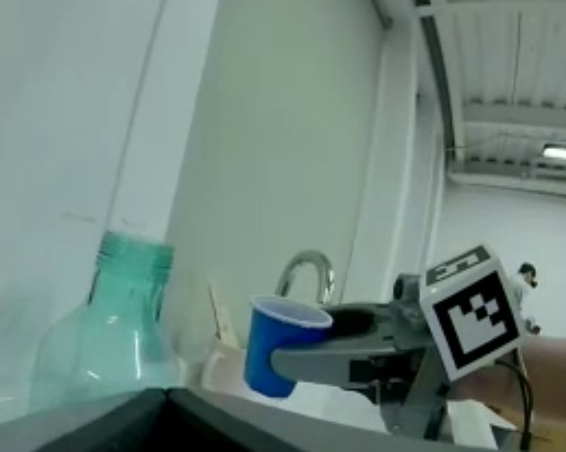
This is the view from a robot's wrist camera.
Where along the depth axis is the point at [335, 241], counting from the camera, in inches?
58.8 in
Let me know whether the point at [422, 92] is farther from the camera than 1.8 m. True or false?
True
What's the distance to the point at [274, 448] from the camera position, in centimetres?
7.4 cm
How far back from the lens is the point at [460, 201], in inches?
172.4 in
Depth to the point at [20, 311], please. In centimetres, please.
24.9 cm
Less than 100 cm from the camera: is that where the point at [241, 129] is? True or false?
True
